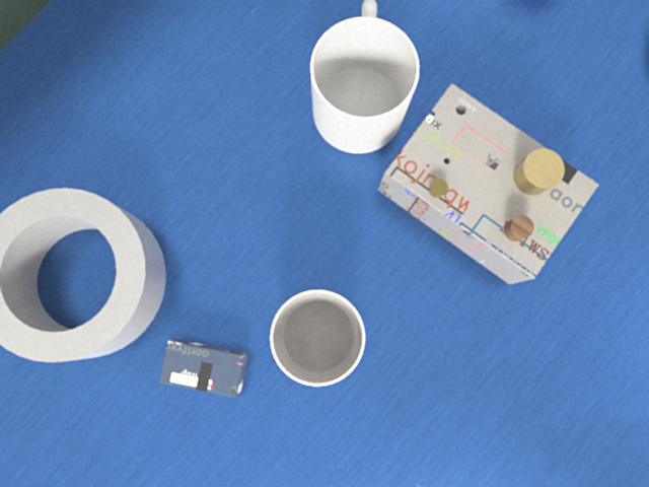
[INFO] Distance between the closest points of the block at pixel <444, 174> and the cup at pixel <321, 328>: 9 cm
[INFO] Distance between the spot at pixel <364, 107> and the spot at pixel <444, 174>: 9 cm
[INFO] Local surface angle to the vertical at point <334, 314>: 89°
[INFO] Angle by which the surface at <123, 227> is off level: 0°
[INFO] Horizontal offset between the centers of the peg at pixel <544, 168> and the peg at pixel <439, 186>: 6 cm
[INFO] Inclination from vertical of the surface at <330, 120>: 0°
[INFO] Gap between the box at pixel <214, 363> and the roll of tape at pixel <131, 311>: 2 cm
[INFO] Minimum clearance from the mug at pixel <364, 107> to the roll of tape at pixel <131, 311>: 15 cm
